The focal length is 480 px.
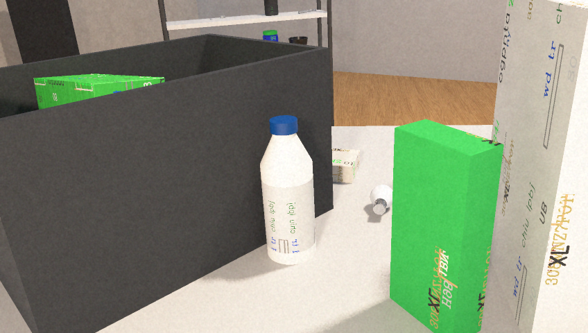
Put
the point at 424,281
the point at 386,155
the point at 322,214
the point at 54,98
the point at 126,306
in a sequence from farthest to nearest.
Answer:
the point at 386,155 → the point at 322,214 → the point at 54,98 → the point at 126,306 → the point at 424,281

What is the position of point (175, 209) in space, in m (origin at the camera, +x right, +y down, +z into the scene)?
(-0.121, 0.044, 0.492)

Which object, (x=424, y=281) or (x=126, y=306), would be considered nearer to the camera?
(x=424, y=281)

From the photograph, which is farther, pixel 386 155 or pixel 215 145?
pixel 386 155

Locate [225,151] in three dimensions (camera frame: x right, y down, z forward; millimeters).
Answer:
(-74, -16, 516)

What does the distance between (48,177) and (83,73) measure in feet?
0.929

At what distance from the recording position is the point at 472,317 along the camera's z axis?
42.5 centimetres

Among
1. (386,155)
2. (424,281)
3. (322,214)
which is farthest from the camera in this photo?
(386,155)

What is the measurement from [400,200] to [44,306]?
0.329 meters

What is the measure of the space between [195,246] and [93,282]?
0.362ft

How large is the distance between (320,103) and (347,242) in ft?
0.570

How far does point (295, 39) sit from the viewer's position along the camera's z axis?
2.227 m

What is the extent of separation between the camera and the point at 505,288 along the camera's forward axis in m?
0.481

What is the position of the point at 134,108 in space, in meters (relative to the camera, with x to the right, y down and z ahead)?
(-0.144, -0.052, 0.434)

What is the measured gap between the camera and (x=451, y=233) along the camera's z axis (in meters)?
0.388

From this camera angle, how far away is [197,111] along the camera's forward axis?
0.480 m

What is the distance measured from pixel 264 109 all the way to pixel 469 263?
0.879 ft

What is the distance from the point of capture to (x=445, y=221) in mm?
391

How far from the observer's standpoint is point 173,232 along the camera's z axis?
49.8 cm

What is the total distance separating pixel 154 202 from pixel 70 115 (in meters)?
0.118

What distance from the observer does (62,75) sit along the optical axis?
62.0cm

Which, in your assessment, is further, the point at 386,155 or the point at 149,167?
the point at 386,155

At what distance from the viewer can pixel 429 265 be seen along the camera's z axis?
422mm
